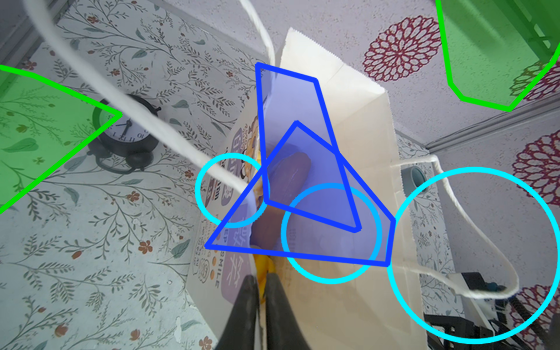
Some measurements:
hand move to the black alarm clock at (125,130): 21.0 cm to the left, then 0.8 cm up, then 24.1 cm forward
